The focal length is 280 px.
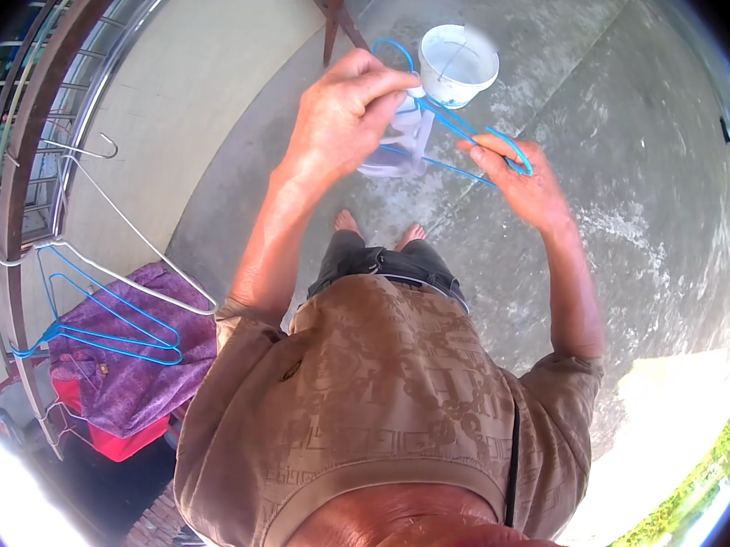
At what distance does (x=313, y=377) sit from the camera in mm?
212

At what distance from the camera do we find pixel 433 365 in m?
0.224

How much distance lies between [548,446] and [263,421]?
245 mm

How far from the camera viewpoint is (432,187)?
1241mm

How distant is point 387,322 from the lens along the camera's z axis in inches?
10.53

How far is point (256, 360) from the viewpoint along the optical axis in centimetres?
25.2

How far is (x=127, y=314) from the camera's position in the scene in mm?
648

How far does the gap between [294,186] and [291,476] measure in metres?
0.218

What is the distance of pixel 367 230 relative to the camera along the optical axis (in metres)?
1.316

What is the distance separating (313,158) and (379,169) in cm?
30.3

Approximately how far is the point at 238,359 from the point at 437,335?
0.202 m

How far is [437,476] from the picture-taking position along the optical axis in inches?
5.18

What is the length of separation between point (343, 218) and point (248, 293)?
1052mm

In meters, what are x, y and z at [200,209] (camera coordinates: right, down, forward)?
(-0.959, -0.382, 1.412)

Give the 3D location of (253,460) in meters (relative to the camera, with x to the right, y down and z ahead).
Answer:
(-0.079, 0.132, 0.154)

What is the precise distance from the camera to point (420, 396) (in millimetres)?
184

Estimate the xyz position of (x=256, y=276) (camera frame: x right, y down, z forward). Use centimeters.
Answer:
(-11.4, 0.2, 27.9)
